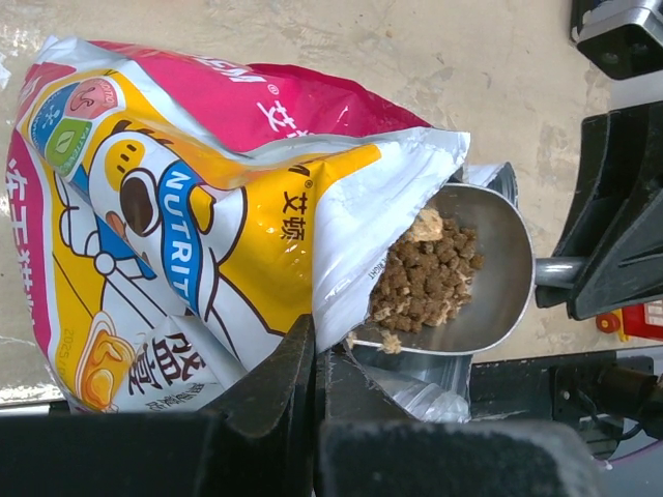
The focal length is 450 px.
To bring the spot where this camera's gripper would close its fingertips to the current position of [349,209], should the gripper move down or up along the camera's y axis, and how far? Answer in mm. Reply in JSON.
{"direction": "up", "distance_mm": 37}

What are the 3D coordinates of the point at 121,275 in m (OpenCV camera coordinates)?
(-0.102, 0.013, 0.218)

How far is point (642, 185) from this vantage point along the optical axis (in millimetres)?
226

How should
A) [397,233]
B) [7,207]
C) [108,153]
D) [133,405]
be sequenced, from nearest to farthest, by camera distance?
[397,233] < [108,153] < [133,405] < [7,207]

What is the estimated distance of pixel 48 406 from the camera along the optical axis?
351 millimetres

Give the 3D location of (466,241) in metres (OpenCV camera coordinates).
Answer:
(0.068, -0.003, 0.221)

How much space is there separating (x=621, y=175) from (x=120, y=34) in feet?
1.28

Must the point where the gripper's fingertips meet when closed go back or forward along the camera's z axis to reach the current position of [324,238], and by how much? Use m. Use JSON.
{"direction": "back", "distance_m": 0.022}

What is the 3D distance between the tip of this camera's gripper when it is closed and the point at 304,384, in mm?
57

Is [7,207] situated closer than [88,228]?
No

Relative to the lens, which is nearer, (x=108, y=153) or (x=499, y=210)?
(x=108, y=153)

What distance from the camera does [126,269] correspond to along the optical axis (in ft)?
0.71

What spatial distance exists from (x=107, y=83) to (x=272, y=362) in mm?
186

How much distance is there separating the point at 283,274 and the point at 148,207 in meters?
0.07

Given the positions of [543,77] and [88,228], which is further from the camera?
[543,77]

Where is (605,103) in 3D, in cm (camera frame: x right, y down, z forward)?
(38.0, -20.2, 60.3)

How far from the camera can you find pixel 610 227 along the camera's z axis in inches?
9.03

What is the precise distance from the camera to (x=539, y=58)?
21.83 inches

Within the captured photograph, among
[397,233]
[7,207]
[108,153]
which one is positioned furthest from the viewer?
[7,207]

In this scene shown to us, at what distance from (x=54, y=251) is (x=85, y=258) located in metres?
0.03

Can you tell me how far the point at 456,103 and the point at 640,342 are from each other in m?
0.45

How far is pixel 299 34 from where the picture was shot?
43.2 cm

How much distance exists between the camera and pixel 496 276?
224mm

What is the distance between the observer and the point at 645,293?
9.10 inches

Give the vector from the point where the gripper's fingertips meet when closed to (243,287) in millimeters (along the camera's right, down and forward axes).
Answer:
(-26, -12, 5)

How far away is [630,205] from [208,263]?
21.3cm

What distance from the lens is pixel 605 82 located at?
603 millimetres
